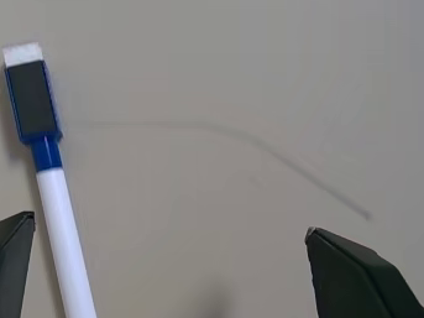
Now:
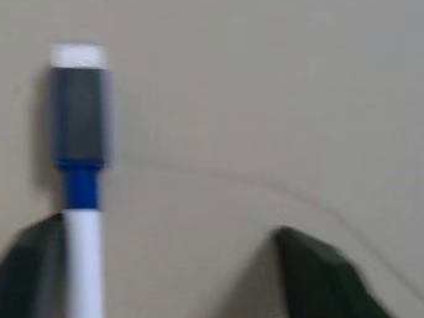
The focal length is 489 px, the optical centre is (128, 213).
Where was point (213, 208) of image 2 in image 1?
[153, 150]
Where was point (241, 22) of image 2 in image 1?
[150, 2]
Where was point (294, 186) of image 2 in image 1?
[213, 121]
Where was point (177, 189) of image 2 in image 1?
[123, 141]
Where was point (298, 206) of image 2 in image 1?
[218, 136]
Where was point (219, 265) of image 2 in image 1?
[166, 192]
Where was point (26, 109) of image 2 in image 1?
out of view
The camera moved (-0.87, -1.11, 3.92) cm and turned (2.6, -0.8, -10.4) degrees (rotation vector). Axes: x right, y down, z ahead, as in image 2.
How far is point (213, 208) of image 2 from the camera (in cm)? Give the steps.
Same point in image 1: (153, 150)
Lens distortion: small
With the camera's turn undone = (153, 150) rotated by (-2.6, 0.8, 10.4) degrees = (169, 178)
Disparity in x = 169 − 213 = -44 px
Pixels from centre = 169 − 128 = 41 px
Depth = (focal length × move right − pixels from centre × move ahead) ÷ disparity = (489 × (-0.87) − 41 × 3.92) ÷ (-44) = (-425.43 − 160.72) ÷ (-44) = -586.15 ÷ (-44) = 13.3 cm
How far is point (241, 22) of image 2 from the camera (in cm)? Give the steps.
Same point in image 1: (150, 2)
Lens distortion: small
With the camera's turn undone = (150, 2) rotated by (-2.6, 0.8, 10.4) degrees = (191, 35)
Disparity in x = 191 − 241 = -50 px
Pixels from centre = 191 − 128 = 63 px
Depth = (focal length × move right − pixels from centre × move ahead) ÷ disparity = (489 × (-0.87) − 63 × 3.92) ÷ (-50) = (-425.43 − 246.96) ÷ (-50) = -672.39 ÷ (-50) = 13.4 cm
